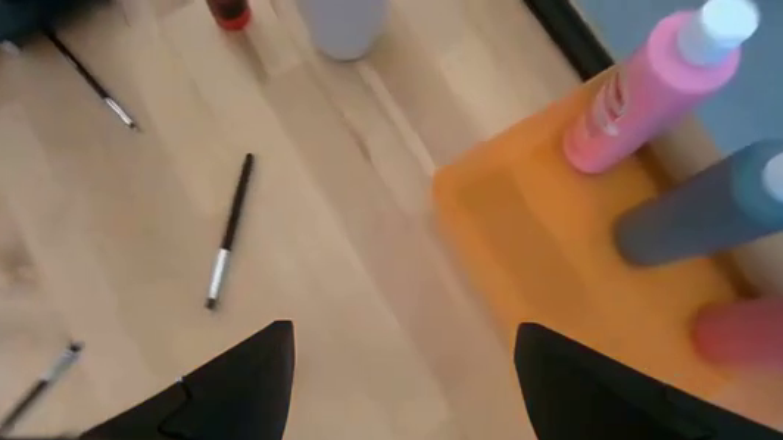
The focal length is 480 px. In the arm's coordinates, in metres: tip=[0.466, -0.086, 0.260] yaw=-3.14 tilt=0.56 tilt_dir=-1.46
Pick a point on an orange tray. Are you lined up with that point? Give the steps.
Orange tray: at (515, 234)
Where the gripper would land: (401, 351)
Offset right in the picture: about 0.093 m
Offset up in the picture: about 0.093 m
Picture right, in the arm's axes = (cos(yaw), sin(yaw)) = (cos(-3.14), sin(-3.14)) = (-1.000, -0.002)
Picture up, in the arm's axes = (-sin(yaw), cos(yaw)) = (0.002, -1.000)
Move = offset right * picture right + offset up * picture up = 0.093 * (-1.000, -0.002) + 0.093 * (0.002, -1.000) = (-0.093, -0.093) m
Target = tip + move = (0.466, -0.086) + (-0.093, -0.093) = (0.373, -0.179) m
Length of the move = sqrt((-0.093)^2 + (-0.093)^2) = 0.132 m
Lined up (within 0.02 m)? 0.132 >= 0.02, so no
